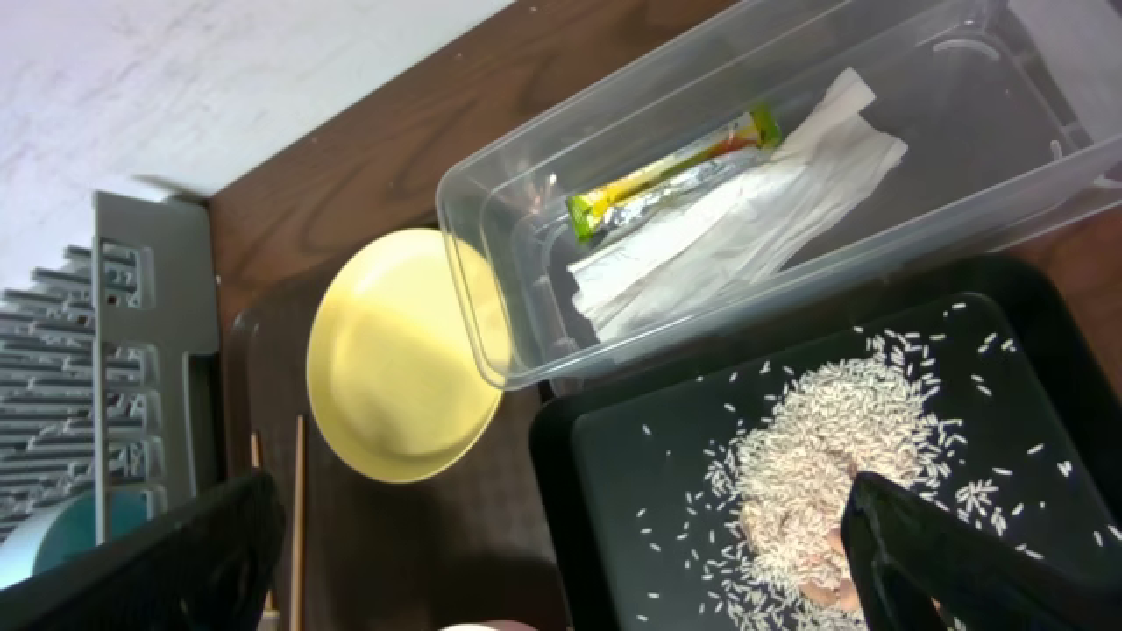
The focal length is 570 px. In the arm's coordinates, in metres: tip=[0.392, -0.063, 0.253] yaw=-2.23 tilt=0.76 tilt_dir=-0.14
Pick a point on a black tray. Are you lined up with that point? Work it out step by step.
Black tray: pixel (609, 474)
Spot straight below the gripper: (749, 460)
Error right in the picture ≈ -0.085 m
Error up in the picture ≈ -0.009 m
Picture right, in the arm's axes = (cos(yaw), sin(yaw)) = (cos(-2.23), sin(-2.23)) = (-0.612, -0.790)
Picture up, in the arm's axes = (-sin(yaw), cos(yaw)) = (0.790, -0.612)
Move = error right × picture right + error up × picture up = -0.085 × (-0.612, -0.790) + (-0.009) × (0.790, -0.612) = (0.045, 0.073) m
New position = tip + move = (0.392, -0.063) + (0.045, 0.073) = (0.437, 0.010) m
Length of the move = √(0.045² + 0.073²) = 0.086 m
Lined up (within 0.02 m)? 0.086 ≥ 0.02, so no
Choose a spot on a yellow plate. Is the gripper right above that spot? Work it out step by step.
Yellow plate: pixel (404, 397)
Spot straight below the gripper: (749, 460)
Error right in the picture ≈ -0.247 m
Error up in the picture ≈ 0.043 m
Picture right, in the arm's axes = (cos(yaw), sin(yaw)) = (cos(-2.23), sin(-2.23)) = (-0.612, -0.790)
Picture up, in the arm's axes = (-sin(yaw), cos(yaw)) = (0.790, -0.612)
Move = error right × picture right + error up × picture up = -0.247 × (-0.612, -0.790) + 0.043 × (0.790, -0.612) = (0.185, 0.169) m
New position = tip + move = (0.392, -0.063) + (0.185, 0.169) = (0.577, 0.106) m
Length of the move = √(0.185² + 0.169²) = 0.251 m
Lined up (within 0.02 m)? 0.251 ≥ 0.02, so no
